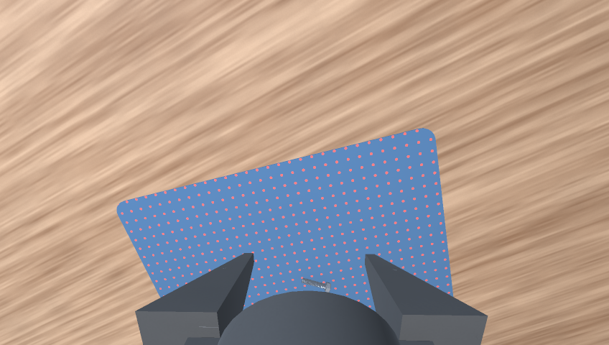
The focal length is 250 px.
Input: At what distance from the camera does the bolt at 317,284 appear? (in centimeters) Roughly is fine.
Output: I'd say 23 centimeters.
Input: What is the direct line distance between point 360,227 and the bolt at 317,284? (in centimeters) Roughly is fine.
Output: About 7 centimeters apart.
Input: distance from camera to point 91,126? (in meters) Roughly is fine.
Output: Estimated at 0.21 meters.
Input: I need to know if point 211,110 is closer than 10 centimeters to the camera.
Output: no
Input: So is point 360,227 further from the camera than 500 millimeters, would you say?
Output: no
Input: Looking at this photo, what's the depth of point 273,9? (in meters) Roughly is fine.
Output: The depth is 0.18 meters.
